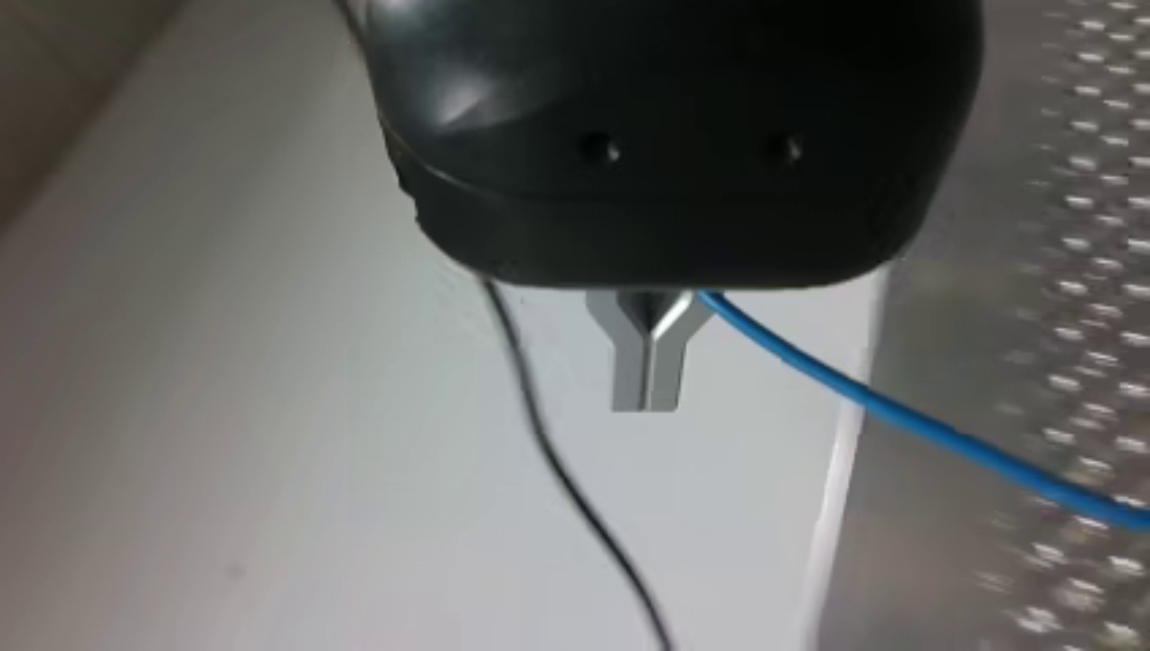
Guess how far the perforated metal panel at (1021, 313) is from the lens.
29.4 centimeters

